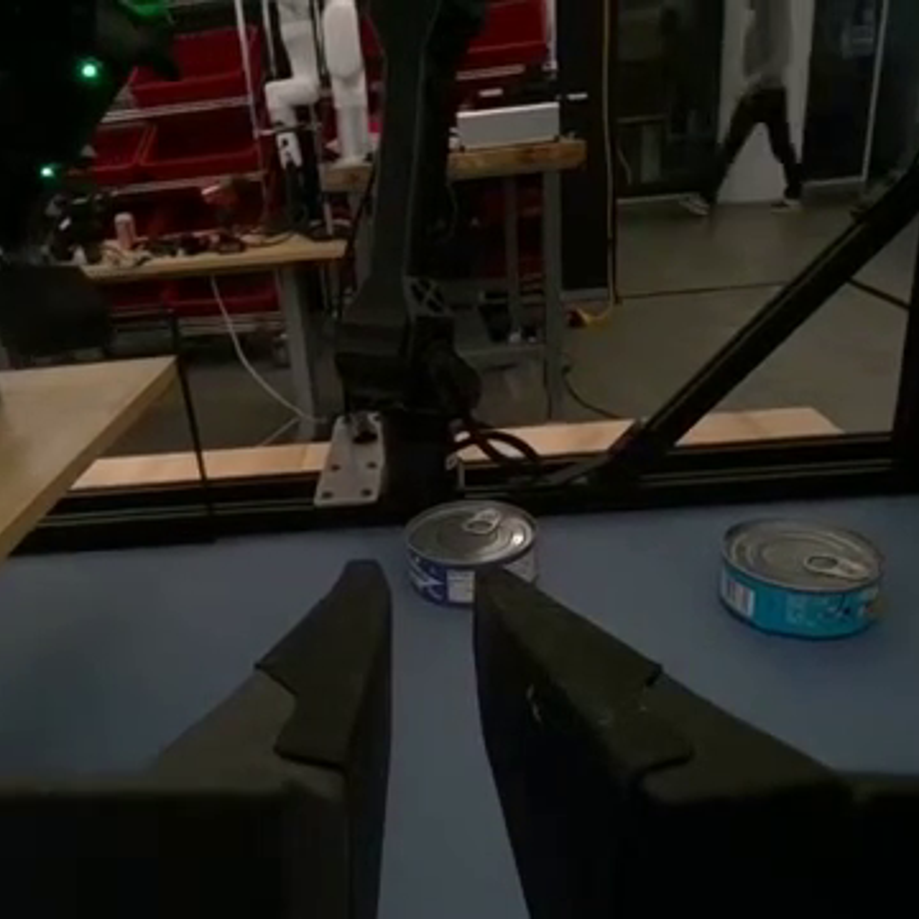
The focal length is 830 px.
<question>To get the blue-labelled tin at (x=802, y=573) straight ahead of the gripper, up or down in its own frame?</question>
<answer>down</answer>
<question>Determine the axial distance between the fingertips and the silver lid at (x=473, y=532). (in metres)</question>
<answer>around 0.399 m</answer>
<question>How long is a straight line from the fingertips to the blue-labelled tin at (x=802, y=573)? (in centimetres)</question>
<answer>around 41.7 cm</answer>
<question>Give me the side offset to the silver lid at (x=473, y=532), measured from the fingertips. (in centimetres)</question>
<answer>right 5.7 cm</answer>
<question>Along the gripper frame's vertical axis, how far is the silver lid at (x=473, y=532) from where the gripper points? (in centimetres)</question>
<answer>down 17.0 cm</answer>
